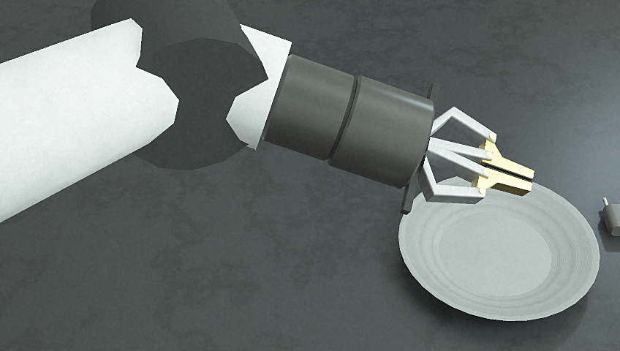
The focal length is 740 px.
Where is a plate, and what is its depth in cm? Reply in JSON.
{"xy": [501, 252], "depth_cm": 80.1}
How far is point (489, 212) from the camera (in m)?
0.846
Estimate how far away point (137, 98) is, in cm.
43.4
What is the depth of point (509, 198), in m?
0.849
